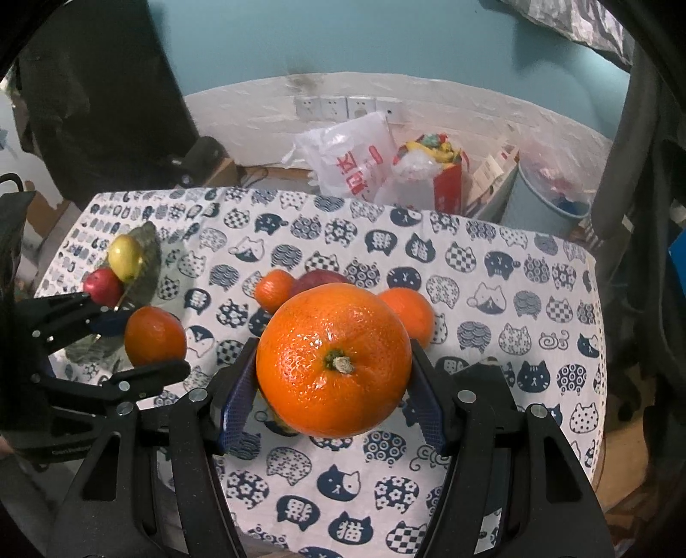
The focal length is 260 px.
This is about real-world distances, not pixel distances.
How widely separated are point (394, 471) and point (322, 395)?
0.617 feet

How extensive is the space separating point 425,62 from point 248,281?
675mm

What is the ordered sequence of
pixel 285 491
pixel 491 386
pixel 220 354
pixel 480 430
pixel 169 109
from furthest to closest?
pixel 169 109 > pixel 220 354 > pixel 491 386 > pixel 285 491 > pixel 480 430

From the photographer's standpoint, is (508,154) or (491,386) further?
(508,154)

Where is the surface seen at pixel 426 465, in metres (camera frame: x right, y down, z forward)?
(0.088, 0.174, 0.188)

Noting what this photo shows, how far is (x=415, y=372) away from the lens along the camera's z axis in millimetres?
92

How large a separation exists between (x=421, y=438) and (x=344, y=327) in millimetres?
197

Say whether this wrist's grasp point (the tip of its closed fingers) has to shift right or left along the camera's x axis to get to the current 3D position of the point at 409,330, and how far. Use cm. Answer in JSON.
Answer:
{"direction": "right", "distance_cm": 6.6}

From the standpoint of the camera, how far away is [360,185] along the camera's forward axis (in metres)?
0.699

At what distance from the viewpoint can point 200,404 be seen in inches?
2.70

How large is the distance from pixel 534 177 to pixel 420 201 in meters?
0.302

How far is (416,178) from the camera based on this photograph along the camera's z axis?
0.547 meters

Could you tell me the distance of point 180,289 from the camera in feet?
0.988

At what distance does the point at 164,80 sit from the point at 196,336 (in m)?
0.991

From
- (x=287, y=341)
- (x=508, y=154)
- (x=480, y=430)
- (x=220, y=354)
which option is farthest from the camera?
(x=508, y=154)

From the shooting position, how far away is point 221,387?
7.8 centimetres

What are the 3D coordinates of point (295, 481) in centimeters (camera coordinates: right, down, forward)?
(-3.3, 18.4, 18.7)

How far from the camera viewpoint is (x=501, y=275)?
0.871 feet

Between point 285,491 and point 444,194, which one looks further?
point 444,194

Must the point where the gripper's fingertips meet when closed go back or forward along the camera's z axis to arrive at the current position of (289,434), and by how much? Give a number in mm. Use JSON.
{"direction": "forward", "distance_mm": 91}

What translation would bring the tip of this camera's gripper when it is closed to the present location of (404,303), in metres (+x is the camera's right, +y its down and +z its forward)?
(0.062, -0.014, 0.095)

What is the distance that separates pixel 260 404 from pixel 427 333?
0.581ft

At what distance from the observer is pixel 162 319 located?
0.470ft

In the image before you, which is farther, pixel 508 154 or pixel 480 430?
pixel 508 154

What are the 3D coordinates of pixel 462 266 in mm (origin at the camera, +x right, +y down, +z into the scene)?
(151, -14, 280)

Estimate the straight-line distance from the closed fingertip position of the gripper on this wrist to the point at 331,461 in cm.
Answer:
15.0

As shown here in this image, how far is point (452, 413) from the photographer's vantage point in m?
0.068
